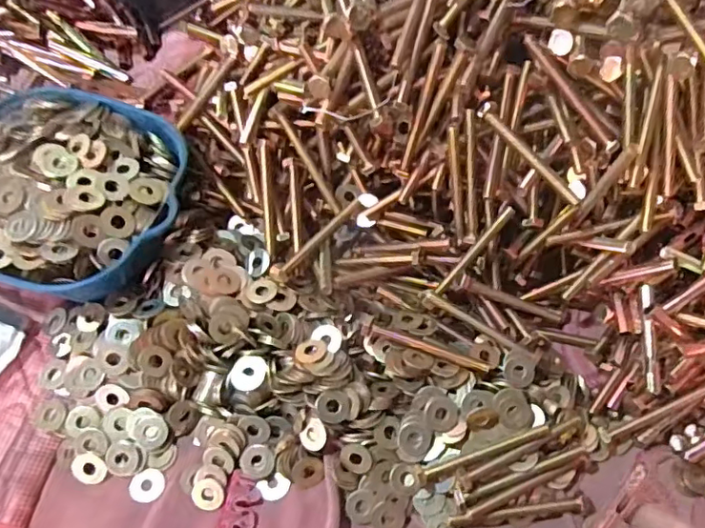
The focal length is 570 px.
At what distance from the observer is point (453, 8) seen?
45.9 centimetres

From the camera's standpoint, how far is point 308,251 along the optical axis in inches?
19.63

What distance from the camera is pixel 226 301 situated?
1.569 feet

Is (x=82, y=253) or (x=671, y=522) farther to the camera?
(x=82, y=253)

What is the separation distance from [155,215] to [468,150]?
25.9 cm

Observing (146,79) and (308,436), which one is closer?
(308,436)

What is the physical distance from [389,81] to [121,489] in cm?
37.4

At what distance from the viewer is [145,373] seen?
0.45m

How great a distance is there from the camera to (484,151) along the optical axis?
464mm

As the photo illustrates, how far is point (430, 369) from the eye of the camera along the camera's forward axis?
43.1cm

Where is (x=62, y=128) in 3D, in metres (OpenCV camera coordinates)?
(-0.237, -0.107, 0.538)

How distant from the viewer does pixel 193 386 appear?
461 millimetres

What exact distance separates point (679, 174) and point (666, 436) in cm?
20.9

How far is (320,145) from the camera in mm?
528

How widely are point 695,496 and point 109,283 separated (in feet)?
1.60

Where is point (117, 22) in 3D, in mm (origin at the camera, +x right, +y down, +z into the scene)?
(-243, -250, 697)

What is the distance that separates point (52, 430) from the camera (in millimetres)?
460

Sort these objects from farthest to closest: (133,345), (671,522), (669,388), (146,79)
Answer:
(146,79) > (133,345) > (669,388) > (671,522)

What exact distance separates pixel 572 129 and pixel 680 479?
0.953 ft

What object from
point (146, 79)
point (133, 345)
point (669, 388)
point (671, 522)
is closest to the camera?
point (671, 522)

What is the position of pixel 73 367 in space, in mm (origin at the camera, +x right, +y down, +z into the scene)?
(-216, 86, 475)

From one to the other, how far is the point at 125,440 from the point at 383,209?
0.28 meters
